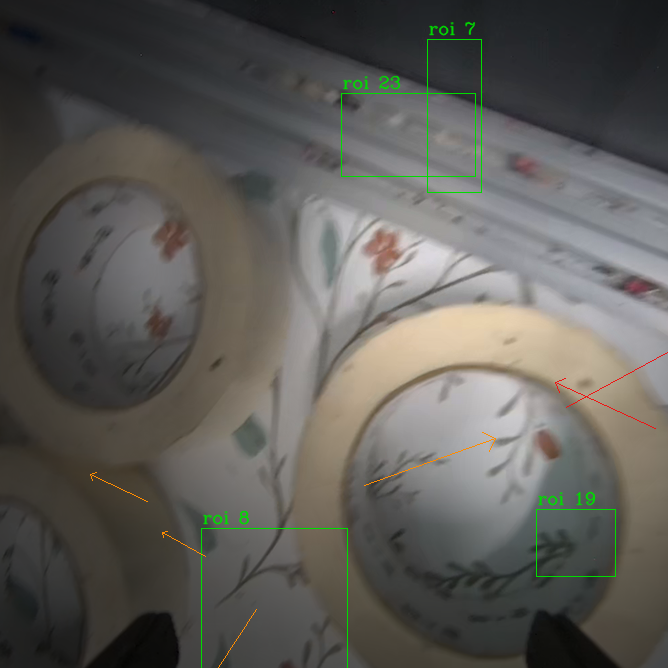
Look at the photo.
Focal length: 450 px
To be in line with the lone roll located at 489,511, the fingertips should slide 49 mm right.
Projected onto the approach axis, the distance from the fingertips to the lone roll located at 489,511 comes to 71 mm.
